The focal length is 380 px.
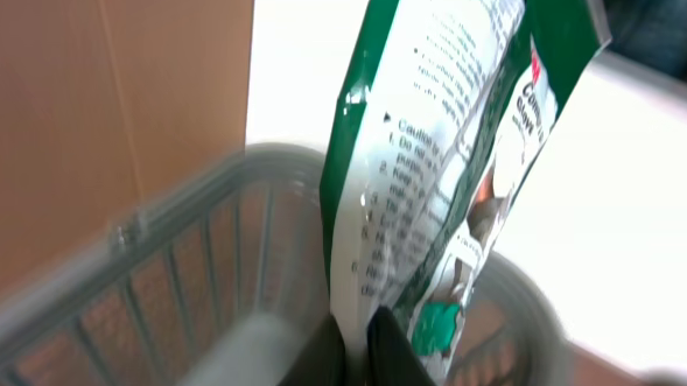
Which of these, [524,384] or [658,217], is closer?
[524,384]

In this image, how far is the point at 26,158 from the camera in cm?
34.9

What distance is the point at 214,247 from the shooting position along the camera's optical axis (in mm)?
340

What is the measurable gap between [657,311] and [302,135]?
0.57 metres

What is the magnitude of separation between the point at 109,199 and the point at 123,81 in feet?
0.47

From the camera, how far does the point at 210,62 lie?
496 millimetres

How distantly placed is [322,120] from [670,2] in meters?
0.42

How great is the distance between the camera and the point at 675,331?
51.1cm

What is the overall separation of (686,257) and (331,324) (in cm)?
56.6

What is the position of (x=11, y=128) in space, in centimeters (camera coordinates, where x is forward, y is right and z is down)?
(32.7, -28.4, -5.5)

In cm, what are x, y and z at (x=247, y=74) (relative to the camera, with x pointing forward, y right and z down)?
(57.6, -14.5, -18.0)

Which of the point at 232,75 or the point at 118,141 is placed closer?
the point at 118,141

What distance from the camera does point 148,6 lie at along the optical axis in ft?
1.26

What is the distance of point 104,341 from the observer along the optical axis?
0.886 feet

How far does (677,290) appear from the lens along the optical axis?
1.570 ft

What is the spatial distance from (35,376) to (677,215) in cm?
61.9

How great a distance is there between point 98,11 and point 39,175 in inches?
6.53

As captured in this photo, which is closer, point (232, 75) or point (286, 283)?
point (286, 283)

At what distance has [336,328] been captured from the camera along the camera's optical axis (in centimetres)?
7.9

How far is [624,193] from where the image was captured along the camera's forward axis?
44.4 cm

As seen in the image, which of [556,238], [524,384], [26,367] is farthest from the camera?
[556,238]

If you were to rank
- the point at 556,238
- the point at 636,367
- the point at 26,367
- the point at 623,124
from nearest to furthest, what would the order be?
the point at 26,367 < the point at 623,124 < the point at 556,238 < the point at 636,367

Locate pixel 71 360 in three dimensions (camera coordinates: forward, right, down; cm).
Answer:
(25.1, -17.9, 11.1)
